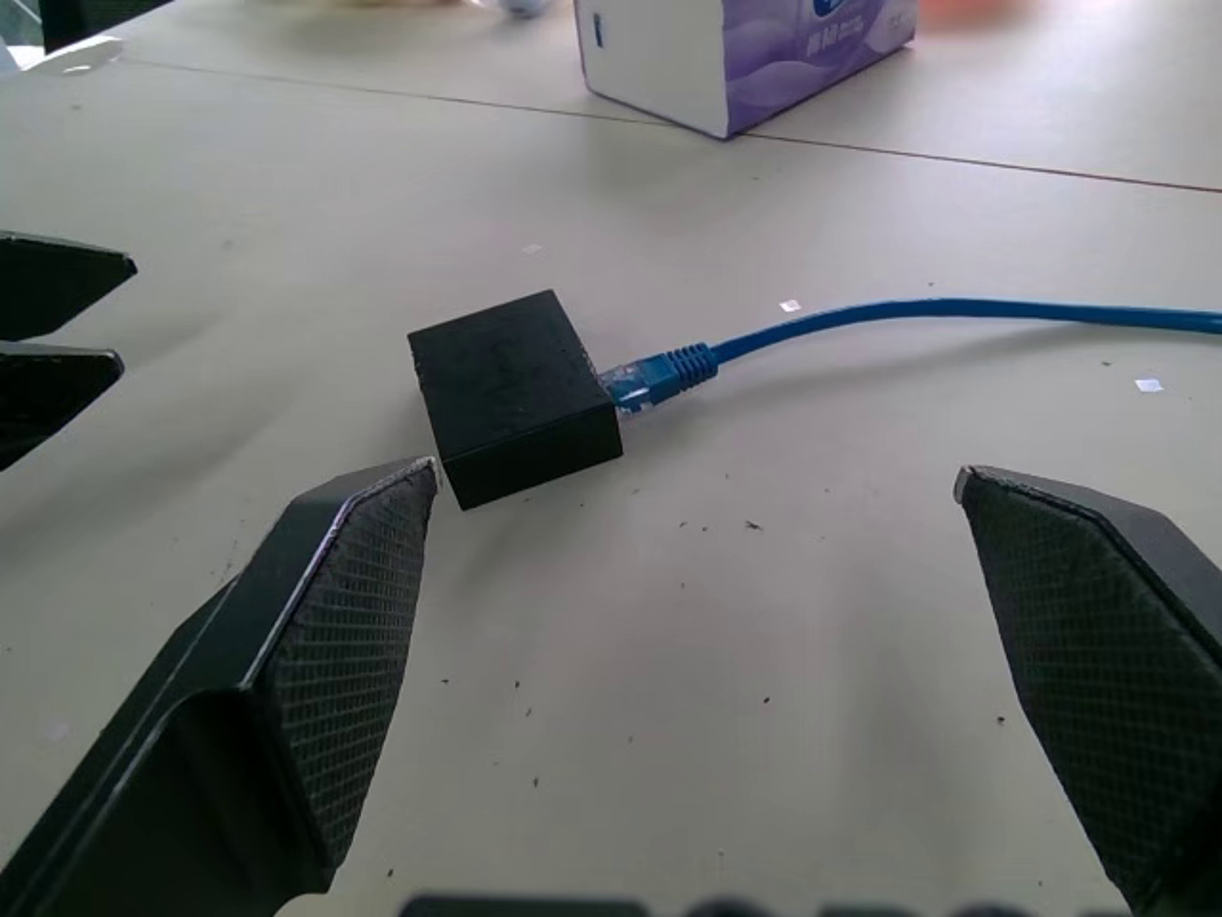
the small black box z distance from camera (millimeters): 179
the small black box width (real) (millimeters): 41
